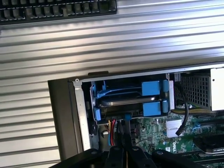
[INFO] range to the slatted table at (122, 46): 35.7 cm
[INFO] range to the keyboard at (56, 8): 30.5 cm
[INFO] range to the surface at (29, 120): 36.7 cm
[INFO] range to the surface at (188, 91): 25.6 cm
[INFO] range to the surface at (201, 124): 34.9 cm
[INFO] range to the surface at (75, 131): 19.4 cm
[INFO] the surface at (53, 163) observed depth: 38.0 cm
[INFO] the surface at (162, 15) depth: 35.3 cm
